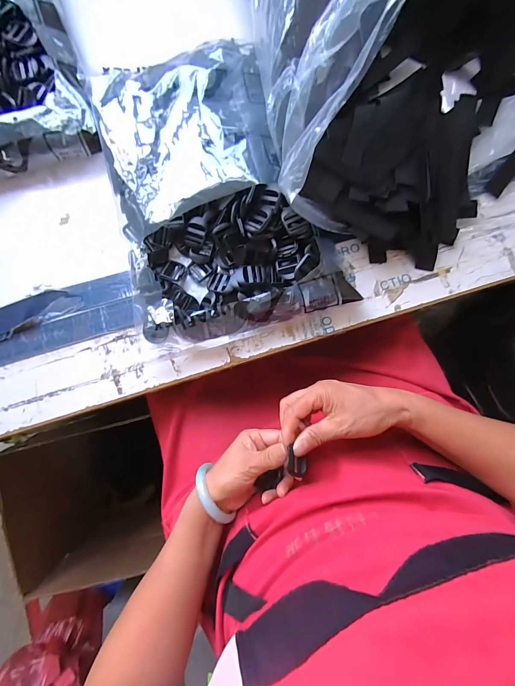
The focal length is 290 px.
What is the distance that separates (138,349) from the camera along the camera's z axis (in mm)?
394

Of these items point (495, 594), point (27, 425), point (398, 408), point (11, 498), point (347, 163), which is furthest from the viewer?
point (11, 498)

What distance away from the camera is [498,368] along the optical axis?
2.474 ft

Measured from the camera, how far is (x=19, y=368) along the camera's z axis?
1.294ft

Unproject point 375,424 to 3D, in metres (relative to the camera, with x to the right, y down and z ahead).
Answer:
(0.122, 0.085, 0.305)

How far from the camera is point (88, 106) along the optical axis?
0.38 m

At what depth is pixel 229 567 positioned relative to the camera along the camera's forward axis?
1.067 feet

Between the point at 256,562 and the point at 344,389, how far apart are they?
20.2cm

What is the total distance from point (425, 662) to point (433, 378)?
32.5 cm

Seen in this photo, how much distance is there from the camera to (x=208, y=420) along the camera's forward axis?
0.44 meters

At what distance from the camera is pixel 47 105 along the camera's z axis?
1.239 ft

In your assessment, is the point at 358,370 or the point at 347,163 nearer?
the point at 347,163

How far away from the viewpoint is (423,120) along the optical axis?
1.168 ft

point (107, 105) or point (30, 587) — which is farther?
point (30, 587)

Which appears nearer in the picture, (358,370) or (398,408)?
(398,408)

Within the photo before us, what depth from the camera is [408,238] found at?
1.210 feet

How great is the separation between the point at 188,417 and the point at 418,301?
1.176 ft

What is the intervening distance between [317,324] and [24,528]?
863 mm

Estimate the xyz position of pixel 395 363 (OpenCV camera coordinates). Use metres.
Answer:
(0.204, 0.030, 0.437)

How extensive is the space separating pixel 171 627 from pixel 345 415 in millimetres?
291

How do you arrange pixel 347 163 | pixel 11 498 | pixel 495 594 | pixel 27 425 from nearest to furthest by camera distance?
pixel 495 594
pixel 347 163
pixel 27 425
pixel 11 498

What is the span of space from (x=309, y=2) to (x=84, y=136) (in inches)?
11.87

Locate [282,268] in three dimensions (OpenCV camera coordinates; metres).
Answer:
(0.032, -0.096, 0.377)
